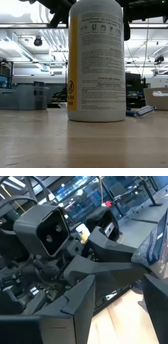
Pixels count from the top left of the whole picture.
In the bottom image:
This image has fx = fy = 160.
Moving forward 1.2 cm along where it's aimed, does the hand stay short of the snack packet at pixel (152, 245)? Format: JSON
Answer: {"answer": true}
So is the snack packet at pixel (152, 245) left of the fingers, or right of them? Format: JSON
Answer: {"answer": "right"}
